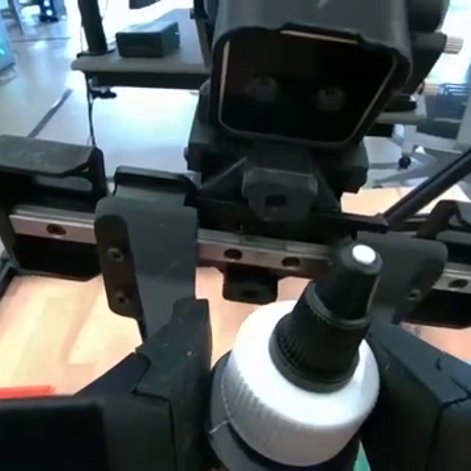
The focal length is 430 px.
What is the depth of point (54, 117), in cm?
309.8
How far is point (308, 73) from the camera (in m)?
0.114
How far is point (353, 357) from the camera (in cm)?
7.0
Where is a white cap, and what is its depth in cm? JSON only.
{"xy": [297, 424], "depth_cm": 6.6}
